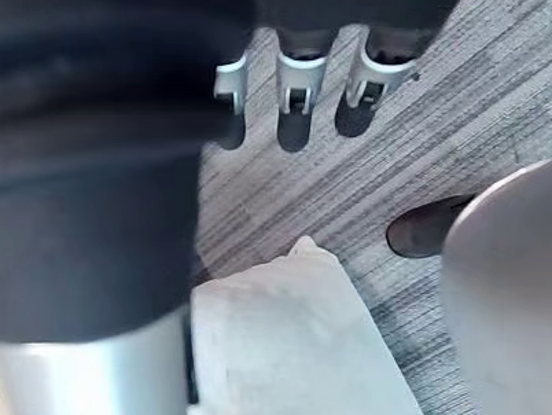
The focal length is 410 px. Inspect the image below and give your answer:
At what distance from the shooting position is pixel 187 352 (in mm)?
61

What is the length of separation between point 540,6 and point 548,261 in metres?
0.56

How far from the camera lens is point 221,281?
1.255 ft

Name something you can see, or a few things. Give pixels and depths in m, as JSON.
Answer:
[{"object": "white cushion", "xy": [309, 406], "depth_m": 0.348}]

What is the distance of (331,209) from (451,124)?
0.604 ft

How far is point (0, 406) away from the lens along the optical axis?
324mm

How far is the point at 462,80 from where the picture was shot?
57.9 centimetres

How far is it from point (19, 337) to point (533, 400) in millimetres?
130

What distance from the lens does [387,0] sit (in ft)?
0.25

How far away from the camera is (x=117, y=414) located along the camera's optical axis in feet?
0.17

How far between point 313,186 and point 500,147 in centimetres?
23.4

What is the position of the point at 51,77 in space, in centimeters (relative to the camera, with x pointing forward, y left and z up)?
(3.9, 2.2, 1.3)

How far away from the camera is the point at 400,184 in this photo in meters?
0.59

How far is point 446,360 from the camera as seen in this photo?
0.55 metres

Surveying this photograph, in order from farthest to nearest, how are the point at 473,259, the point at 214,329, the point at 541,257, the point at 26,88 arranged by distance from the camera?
the point at 214,329, the point at 473,259, the point at 541,257, the point at 26,88

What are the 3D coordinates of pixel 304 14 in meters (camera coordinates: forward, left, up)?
(0.079, -0.005, 0.034)

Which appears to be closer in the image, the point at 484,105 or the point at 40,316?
the point at 40,316

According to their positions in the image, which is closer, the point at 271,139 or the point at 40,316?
the point at 40,316
